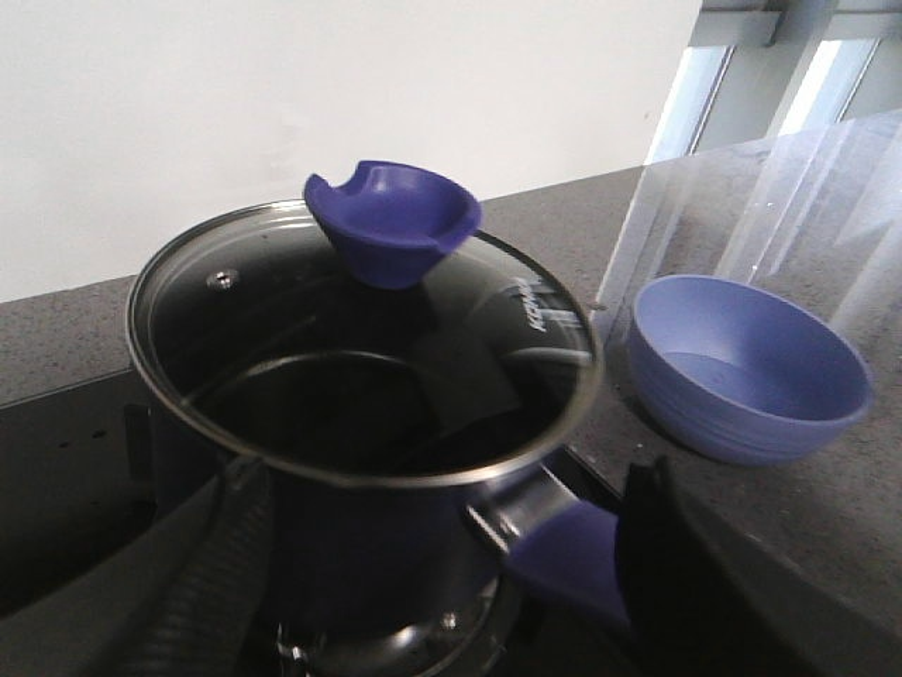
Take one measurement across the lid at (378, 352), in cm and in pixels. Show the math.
Physical size ~ 16.1 cm
Opposite edges: (129, 308), (593, 391)
Size in the image = sqrt((593 - 129)**2 + (391 - 308)**2) = 471 px
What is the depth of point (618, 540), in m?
0.116
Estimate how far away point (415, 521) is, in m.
0.205
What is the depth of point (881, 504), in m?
0.438
